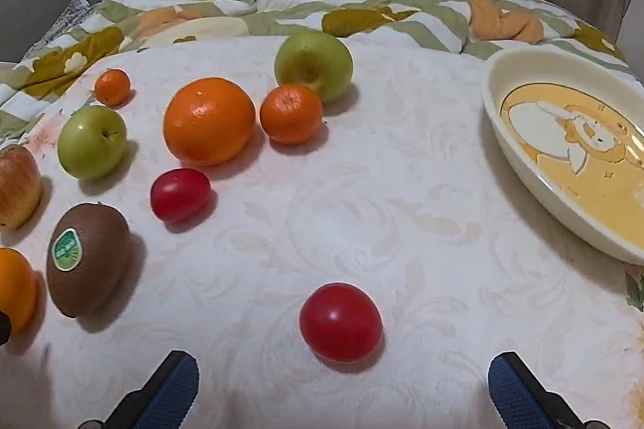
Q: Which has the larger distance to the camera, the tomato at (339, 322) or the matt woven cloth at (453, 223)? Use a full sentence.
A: Of the tomato at (339, 322) and the matt woven cloth at (453, 223), the one with the larger depth is the matt woven cloth.
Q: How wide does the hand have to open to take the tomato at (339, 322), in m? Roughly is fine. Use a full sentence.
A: The real-world width of the tomato at (339, 322) is close to 0.03 m.
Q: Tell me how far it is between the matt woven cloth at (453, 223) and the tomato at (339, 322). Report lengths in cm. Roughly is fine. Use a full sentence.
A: The actual distance between the matt woven cloth at (453, 223) and the tomato at (339, 322) is close to 8 cm.
